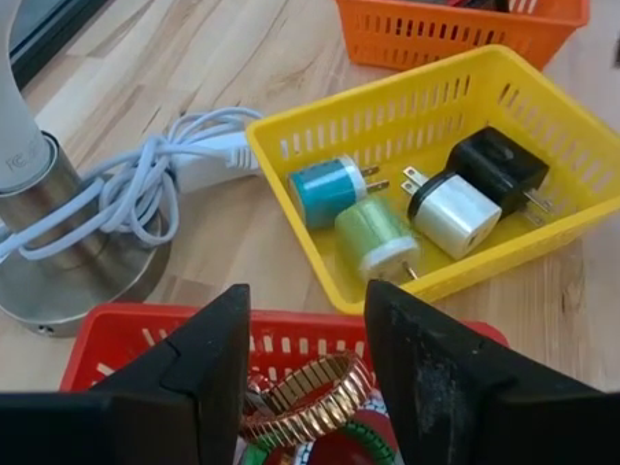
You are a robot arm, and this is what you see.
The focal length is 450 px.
1. Is it wrong to say the green plug at (371,235) isn't to the right of the black plug at (499,169)?
no
2. Measuring how far the green plug at (371,235) is from the black plug at (499,169), with the tape's end hooked on the black plug at (499,169), which way does the tape run across the photo: left or right?
left
3. Printed on a clear overhead transparency and flipped over, which side of the white plug at (454,214) would the blue plug at (329,188) show up on, left or right?
right
4. To approach the blue plug at (329,188) from the side facing the white plug at (454,214), do I come in from the left or right, in the camera view?
right
